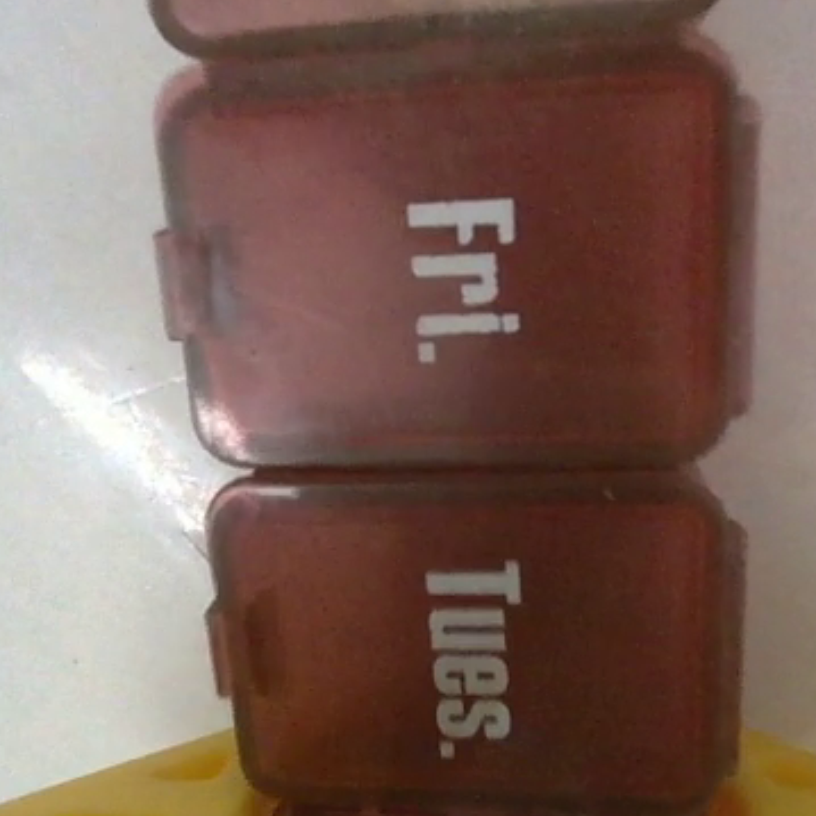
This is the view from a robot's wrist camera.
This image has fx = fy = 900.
the container length estimate (centimeters) = 4
depth of the lids (centimeters) = 6
the container measured width (centimeters) = 3
the lids near [185, 280] to the container near [455, 269] straight line (centimeters) = 2
